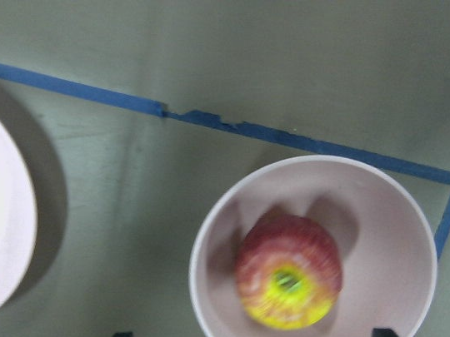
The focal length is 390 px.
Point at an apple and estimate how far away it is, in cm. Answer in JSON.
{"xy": [288, 265], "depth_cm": 24.4}
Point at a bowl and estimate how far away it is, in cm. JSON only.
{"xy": [377, 225], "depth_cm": 27.0}
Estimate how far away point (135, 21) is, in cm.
26.2
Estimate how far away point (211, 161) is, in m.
0.284
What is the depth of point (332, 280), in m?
0.250
